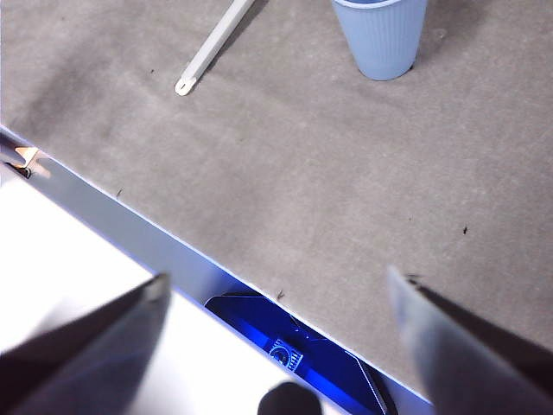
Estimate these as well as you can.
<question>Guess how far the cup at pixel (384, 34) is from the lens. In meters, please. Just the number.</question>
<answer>0.305</answer>
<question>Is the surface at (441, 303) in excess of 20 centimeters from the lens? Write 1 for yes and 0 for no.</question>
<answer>0</answer>
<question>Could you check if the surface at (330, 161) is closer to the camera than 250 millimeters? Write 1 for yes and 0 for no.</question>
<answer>0</answer>
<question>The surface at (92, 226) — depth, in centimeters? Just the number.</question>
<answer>44.1</answer>
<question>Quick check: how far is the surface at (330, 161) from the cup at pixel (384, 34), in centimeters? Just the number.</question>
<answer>11.7</answer>
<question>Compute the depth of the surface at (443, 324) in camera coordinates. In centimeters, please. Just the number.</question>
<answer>10.0</answer>
